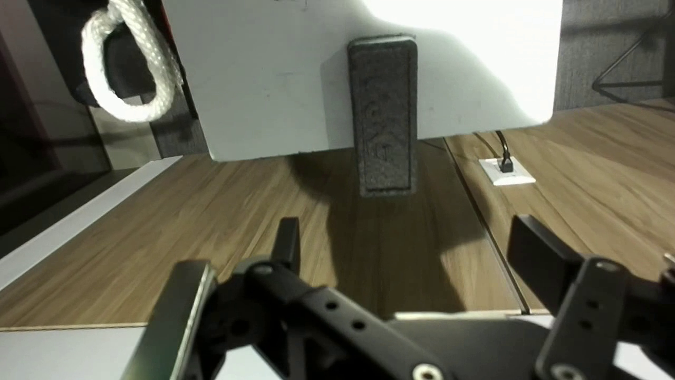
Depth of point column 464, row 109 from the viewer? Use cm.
Close to 31.6 centimetres.
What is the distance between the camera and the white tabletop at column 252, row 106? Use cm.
33.7 centimetres, roughly.
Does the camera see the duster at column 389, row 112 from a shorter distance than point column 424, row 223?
Yep
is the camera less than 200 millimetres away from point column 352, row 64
Nope
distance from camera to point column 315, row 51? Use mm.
310 millimetres from the camera.
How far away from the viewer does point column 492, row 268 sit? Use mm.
Estimated at 588 millimetres.
